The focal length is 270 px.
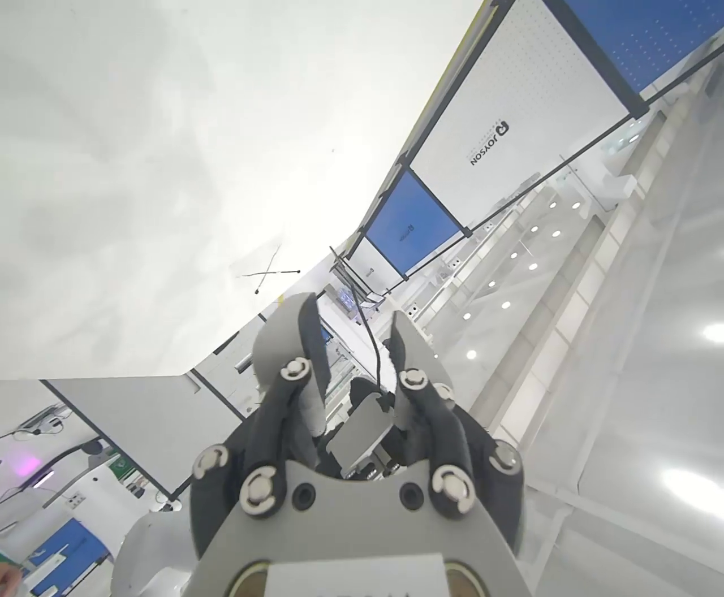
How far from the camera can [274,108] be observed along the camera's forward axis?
0.193 metres

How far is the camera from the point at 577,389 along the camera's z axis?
3.162 meters

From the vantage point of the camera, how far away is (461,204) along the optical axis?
231.4 centimetres

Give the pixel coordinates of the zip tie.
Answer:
(373,342)

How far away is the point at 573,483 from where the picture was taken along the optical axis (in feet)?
8.458

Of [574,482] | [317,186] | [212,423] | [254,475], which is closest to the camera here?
[254,475]

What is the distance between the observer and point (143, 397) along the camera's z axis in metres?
1.011

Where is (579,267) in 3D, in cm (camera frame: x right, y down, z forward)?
(369.1, -81.2, 419.9)

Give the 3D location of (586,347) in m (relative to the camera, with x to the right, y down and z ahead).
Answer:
(3.102, 0.417, 3.413)

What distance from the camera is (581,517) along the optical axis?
2.438 m

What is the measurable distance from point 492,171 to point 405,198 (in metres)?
0.863

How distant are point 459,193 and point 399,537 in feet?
8.676

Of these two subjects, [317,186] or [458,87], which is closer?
[317,186]

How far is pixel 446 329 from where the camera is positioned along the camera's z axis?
522.5 centimetres

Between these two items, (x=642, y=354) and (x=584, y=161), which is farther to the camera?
(x=584, y=161)

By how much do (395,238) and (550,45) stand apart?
6.253 ft

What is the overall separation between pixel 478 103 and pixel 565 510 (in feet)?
12.570

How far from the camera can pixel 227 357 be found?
113.6 centimetres
